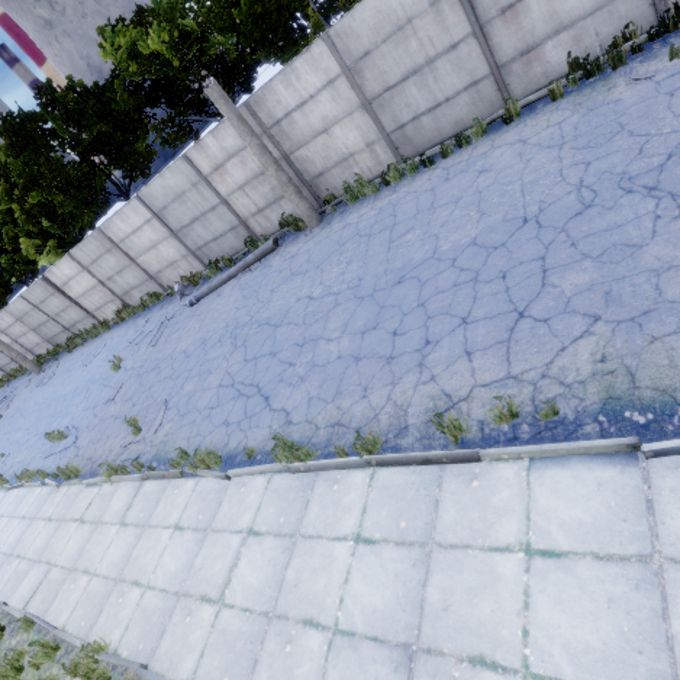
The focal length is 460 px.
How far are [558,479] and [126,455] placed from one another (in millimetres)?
9845

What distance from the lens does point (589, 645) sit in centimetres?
375

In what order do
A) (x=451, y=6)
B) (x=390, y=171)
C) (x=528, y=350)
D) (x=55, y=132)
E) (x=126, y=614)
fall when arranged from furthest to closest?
(x=55, y=132) > (x=390, y=171) > (x=451, y=6) > (x=126, y=614) > (x=528, y=350)

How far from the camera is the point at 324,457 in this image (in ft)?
22.8

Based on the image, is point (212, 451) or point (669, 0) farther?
point (669, 0)

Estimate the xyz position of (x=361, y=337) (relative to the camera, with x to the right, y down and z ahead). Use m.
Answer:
(0.36, -0.04, 8.57)

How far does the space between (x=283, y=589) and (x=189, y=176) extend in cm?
1346

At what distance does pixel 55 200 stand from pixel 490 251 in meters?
22.2

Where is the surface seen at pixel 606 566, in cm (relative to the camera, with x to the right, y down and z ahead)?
(223, 191, 406)

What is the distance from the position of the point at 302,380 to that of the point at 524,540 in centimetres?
501

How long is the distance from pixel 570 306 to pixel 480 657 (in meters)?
4.21

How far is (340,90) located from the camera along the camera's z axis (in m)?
12.1

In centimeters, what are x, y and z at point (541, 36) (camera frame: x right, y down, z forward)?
(418, -636, 1036)

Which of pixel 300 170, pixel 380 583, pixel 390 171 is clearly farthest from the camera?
pixel 300 170

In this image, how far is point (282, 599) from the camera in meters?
5.65

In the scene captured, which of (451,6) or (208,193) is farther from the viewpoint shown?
(208,193)

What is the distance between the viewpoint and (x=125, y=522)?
9.05m

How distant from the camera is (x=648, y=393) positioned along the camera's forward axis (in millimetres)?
4879

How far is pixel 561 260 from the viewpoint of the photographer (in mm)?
6904

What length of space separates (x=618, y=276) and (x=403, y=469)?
360cm

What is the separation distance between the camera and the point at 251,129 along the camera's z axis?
488 inches

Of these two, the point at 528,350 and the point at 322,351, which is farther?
the point at 322,351

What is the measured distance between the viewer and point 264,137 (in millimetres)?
13500
